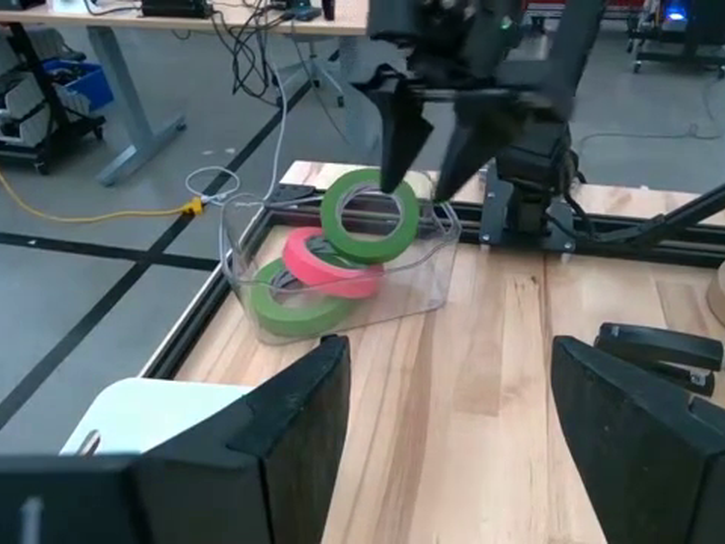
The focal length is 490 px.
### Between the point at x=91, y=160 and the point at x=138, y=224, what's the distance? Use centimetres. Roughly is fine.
78 centimetres

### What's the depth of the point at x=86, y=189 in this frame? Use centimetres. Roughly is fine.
255 centimetres

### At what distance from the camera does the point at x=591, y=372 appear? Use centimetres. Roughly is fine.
8 centimetres

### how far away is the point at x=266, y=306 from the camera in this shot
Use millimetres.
552 millimetres

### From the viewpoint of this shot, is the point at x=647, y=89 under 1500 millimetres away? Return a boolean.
false

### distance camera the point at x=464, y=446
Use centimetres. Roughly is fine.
45 centimetres

